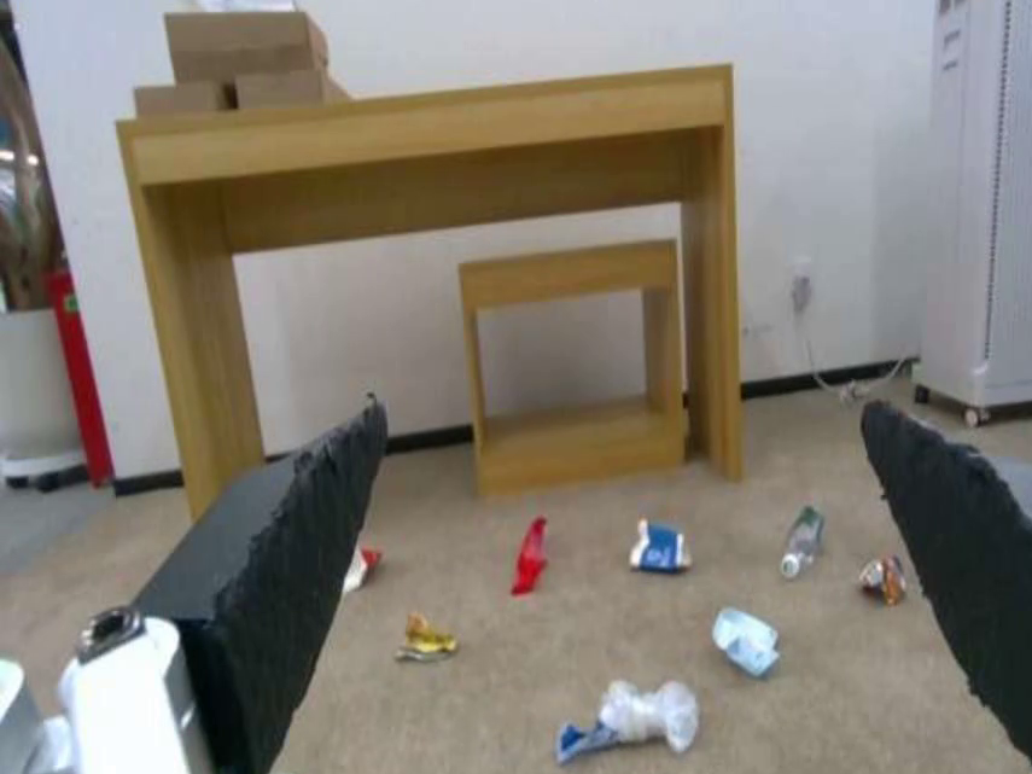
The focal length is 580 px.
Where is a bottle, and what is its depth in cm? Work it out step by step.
Position in the image: (803, 546)
Edge pixels: (792, 577), (815, 510)
Apparent span = √((815 − 792)² + (577 − 510)²) = 71 px
True span ≈ 13.8 cm
Depth = focal length × true span ÷ apparent span = 580 × 13.8 ÷ 71 = 112.7 cm
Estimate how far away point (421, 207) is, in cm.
161.8
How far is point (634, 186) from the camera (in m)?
1.682
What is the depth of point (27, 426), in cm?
197.2
